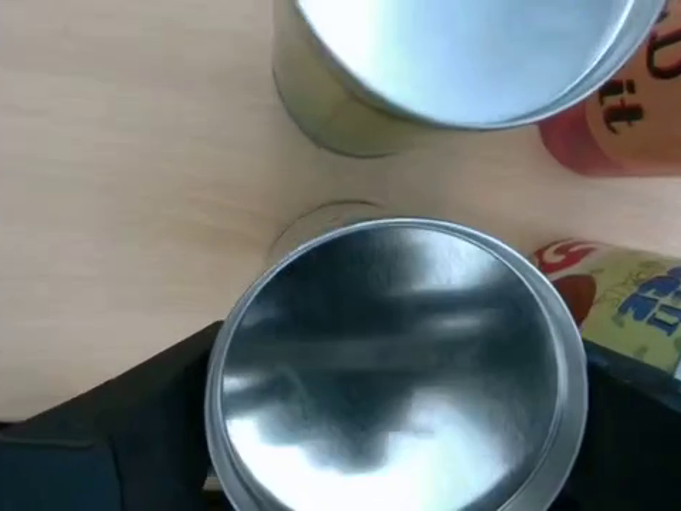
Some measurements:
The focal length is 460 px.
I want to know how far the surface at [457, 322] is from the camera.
Estimated at 78 millimetres.
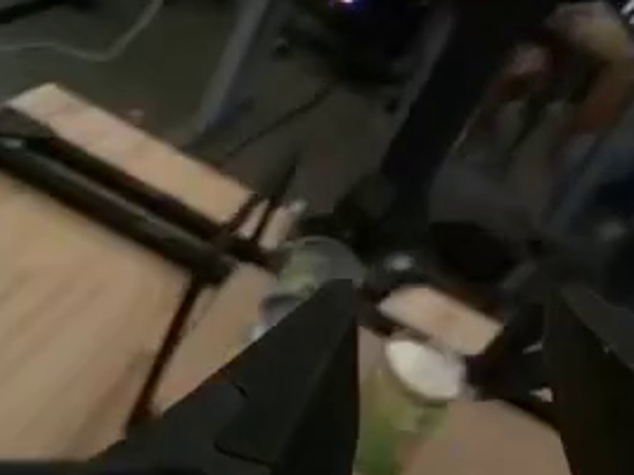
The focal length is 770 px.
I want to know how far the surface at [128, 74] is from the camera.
Estimated at 2857 millimetres.
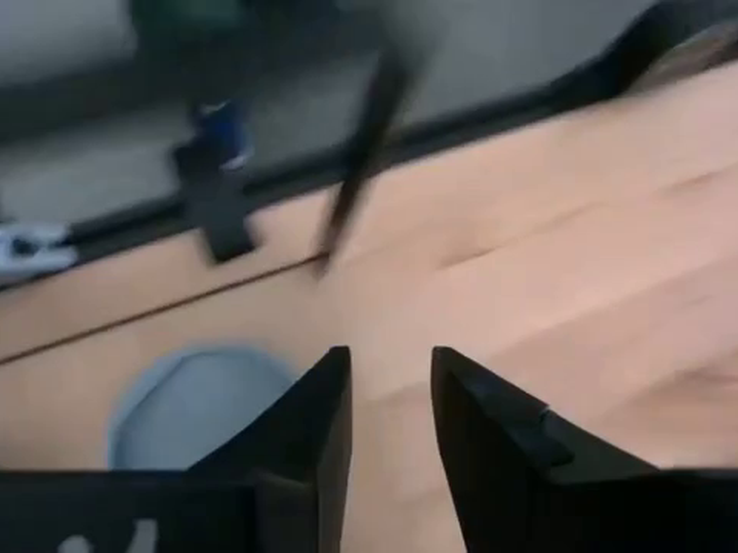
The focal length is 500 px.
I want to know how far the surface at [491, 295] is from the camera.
Estimated at 237 millimetres.
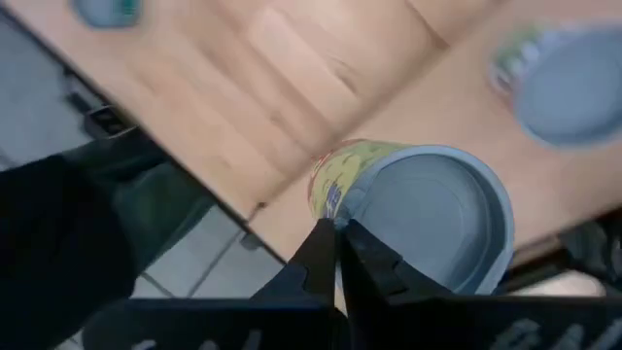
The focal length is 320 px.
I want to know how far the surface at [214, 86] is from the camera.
Estimated at 363 millimetres.
